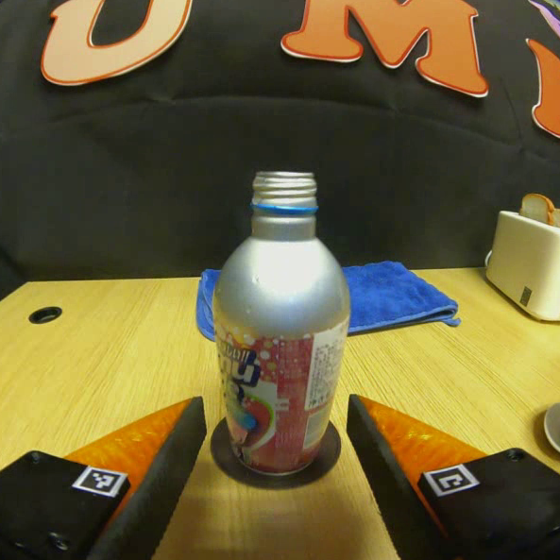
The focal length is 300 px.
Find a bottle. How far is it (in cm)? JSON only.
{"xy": [280, 303], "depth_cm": 9.3}
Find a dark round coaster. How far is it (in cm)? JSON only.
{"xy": [229, 464], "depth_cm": 14.0}
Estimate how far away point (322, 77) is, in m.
0.274
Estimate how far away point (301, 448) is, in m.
0.124
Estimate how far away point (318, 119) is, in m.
0.305
